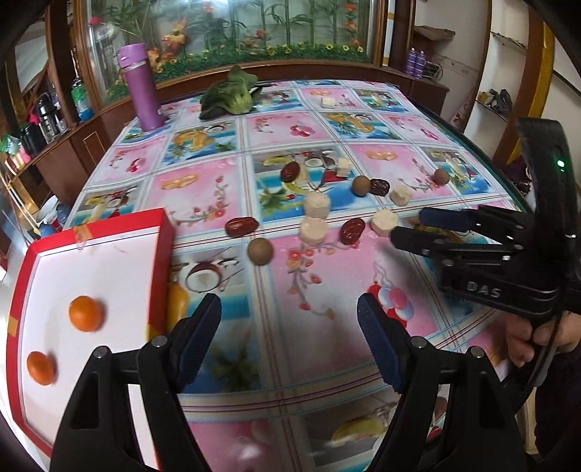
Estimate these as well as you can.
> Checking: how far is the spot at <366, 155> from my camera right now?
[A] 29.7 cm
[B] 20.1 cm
[A]
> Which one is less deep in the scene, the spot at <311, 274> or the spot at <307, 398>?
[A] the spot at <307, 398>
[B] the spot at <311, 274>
[A]
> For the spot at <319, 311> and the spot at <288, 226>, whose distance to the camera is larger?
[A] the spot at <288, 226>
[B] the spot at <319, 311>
[A]
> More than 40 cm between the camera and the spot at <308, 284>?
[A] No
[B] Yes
[A]
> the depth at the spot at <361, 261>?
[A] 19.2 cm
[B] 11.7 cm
[A]
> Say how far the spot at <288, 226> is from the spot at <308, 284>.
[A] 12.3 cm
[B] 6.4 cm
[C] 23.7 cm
[B]
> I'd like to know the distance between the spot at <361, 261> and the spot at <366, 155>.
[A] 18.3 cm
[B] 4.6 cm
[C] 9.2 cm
[A]
